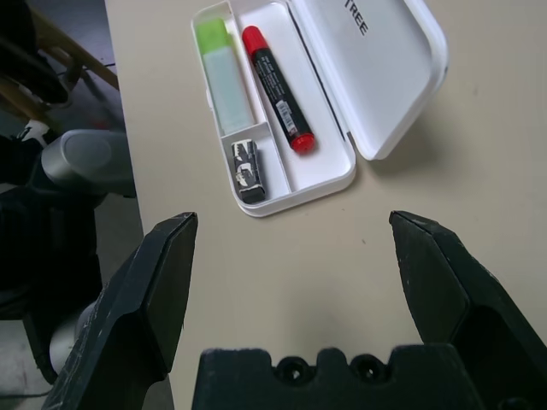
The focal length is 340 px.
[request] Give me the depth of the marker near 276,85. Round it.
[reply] ~25 centimetres
